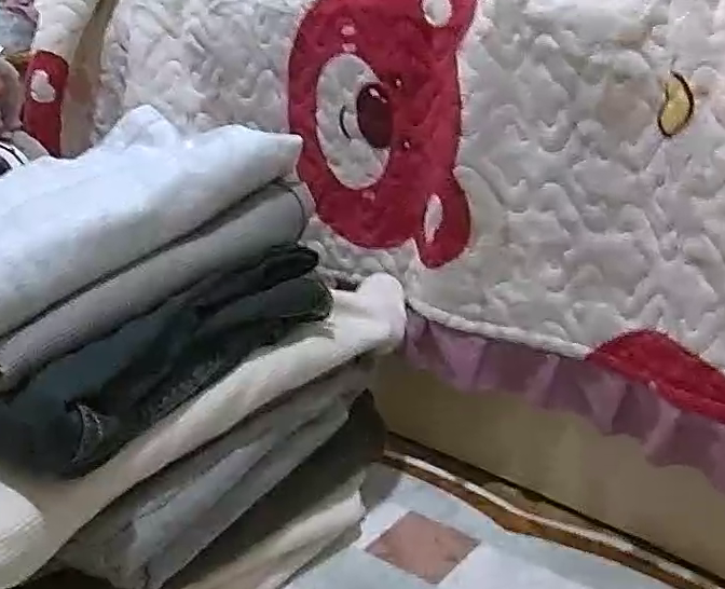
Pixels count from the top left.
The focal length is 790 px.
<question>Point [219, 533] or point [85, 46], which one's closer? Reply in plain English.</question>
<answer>I'd say point [219, 533].</answer>
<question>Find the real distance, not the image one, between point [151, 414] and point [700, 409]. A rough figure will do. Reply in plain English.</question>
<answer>The distance is about 35 centimeters.</answer>
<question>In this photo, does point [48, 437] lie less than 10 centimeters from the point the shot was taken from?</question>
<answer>no</answer>
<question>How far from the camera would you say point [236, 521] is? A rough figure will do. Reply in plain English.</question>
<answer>Approximately 50 centimeters.</answer>
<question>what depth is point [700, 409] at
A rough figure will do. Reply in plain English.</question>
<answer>50 centimeters.</answer>
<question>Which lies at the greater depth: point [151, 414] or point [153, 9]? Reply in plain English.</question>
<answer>Point [153, 9].</answer>
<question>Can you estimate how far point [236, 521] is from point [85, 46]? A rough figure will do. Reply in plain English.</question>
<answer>It comes to 57 centimeters.</answer>
